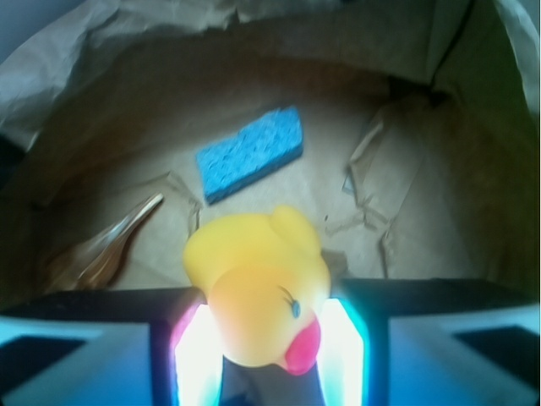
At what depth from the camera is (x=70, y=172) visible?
0.161 metres

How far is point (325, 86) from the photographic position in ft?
0.581

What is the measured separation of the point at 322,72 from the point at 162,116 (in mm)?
103

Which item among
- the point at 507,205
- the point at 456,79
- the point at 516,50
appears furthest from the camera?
the point at 507,205

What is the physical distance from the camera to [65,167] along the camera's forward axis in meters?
0.155

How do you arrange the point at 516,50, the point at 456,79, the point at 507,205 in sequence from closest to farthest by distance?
1. the point at 516,50
2. the point at 456,79
3. the point at 507,205

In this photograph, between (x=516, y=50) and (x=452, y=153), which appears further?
(x=452, y=153)

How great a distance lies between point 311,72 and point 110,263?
0.544ft

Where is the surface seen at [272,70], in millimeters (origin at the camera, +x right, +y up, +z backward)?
(9, 83, -167)

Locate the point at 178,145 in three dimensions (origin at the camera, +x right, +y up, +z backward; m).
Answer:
(-0.050, 0.039, -0.176)

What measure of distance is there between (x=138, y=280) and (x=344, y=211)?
133mm

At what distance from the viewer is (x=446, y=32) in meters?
0.101

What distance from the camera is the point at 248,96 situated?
0.566 ft

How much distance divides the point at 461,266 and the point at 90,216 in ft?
0.756

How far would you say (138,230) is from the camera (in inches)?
6.72

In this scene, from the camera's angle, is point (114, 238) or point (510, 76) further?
point (114, 238)

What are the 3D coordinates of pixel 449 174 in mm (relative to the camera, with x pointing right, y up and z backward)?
(120, 20, -168)

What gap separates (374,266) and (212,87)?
0.145m

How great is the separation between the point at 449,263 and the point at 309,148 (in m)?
0.112

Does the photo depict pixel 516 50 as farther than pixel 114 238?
No

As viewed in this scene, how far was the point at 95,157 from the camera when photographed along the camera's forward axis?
6.48 inches

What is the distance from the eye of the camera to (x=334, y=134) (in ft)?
0.586

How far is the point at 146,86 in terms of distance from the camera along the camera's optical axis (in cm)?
14.8
